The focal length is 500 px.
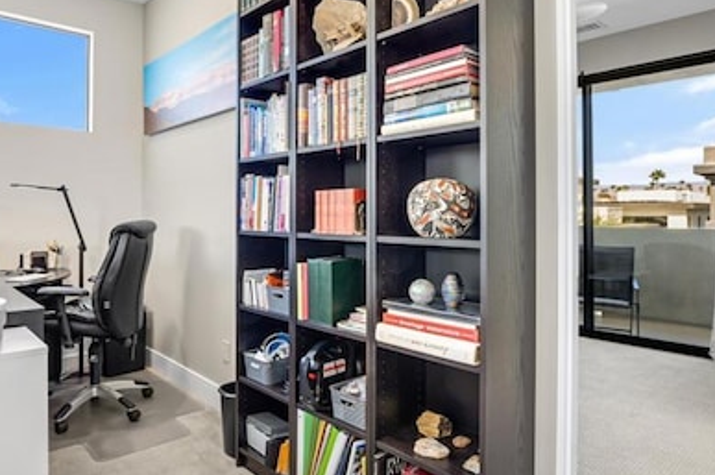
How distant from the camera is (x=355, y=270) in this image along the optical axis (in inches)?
74.7

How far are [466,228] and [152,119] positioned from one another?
116 inches

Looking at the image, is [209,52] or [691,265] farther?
[691,265]

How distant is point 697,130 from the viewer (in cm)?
435

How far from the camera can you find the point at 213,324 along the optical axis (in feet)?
9.68

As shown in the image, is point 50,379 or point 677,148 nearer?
point 50,379

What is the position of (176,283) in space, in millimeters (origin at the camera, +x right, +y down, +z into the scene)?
(-1253, 315, 3306)

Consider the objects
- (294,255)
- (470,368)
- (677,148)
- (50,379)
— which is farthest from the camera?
(677,148)

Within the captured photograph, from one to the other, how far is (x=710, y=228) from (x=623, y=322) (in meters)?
1.06

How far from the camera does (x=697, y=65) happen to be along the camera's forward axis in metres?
4.27

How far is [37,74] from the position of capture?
132 inches

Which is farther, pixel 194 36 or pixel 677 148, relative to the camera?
pixel 677 148

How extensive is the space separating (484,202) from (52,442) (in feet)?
7.84

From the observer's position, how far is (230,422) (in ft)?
7.48

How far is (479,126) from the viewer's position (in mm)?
1381

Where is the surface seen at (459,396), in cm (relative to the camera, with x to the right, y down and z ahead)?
(33, 54, 175)

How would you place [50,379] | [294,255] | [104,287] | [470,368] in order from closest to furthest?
[470,368] → [294,255] → [104,287] → [50,379]

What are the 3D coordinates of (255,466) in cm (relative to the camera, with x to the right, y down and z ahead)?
(-45, 99, 215)

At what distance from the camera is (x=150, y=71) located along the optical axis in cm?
364

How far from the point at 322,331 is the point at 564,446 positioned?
87cm

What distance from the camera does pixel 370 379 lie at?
5.42ft

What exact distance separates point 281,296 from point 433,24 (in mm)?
1169

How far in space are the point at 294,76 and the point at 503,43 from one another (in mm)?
850
